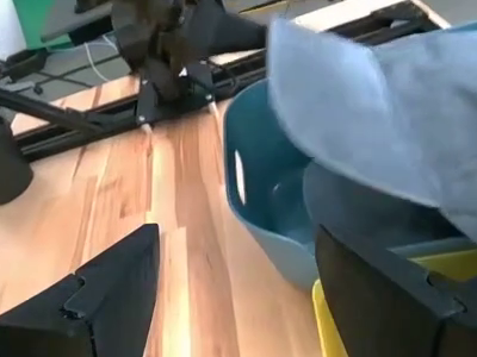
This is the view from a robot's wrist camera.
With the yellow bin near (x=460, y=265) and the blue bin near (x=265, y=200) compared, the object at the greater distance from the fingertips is the blue bin.
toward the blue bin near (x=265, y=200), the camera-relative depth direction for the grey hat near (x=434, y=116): farther
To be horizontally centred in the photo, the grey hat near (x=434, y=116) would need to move left.
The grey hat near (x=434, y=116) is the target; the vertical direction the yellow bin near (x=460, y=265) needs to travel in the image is up.
